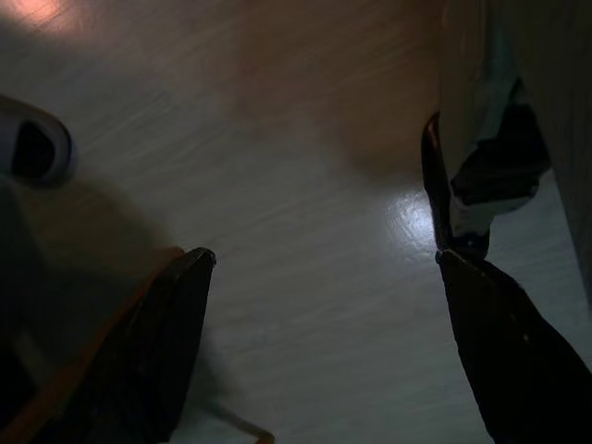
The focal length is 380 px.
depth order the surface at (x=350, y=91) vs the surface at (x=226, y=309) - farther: surface at (x=226, y=309)
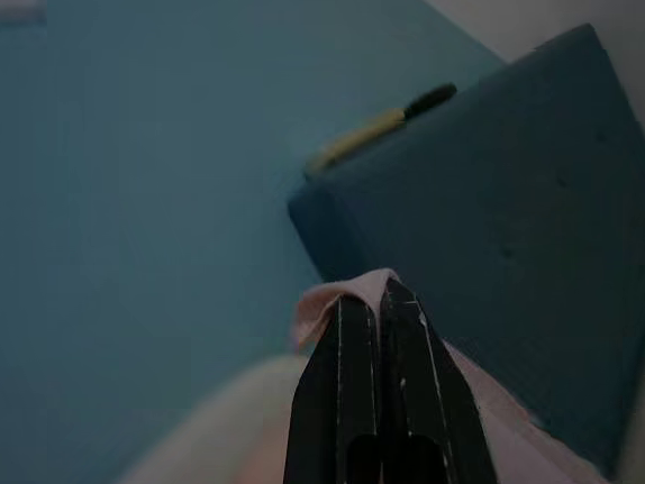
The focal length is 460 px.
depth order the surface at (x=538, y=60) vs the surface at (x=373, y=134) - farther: surface at (x=538, y=60)
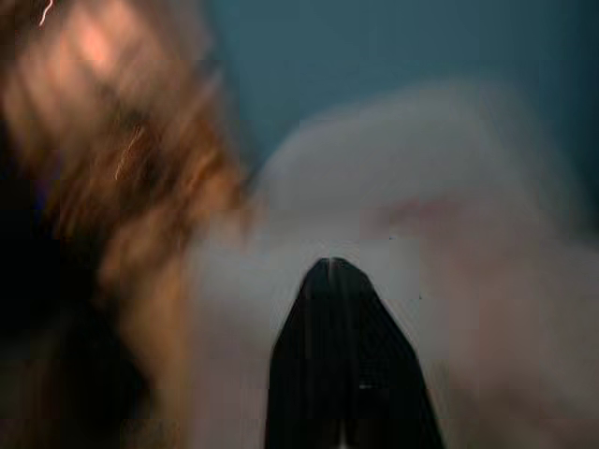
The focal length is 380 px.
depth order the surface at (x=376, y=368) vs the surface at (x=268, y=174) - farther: surface at (x=268, y=174)
